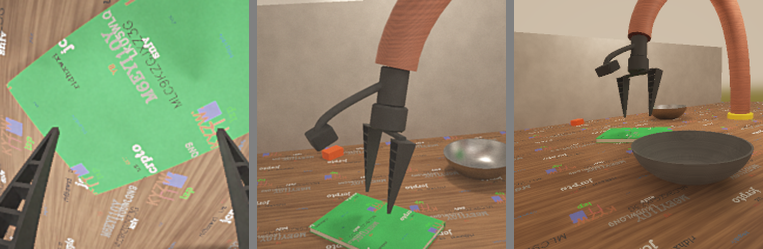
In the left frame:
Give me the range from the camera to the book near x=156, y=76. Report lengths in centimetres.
About 17.2 cm.
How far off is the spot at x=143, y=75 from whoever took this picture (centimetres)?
17.3 cm or so.
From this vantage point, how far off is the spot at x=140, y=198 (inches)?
9.9 in from the camera.
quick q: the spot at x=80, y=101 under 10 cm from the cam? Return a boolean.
False
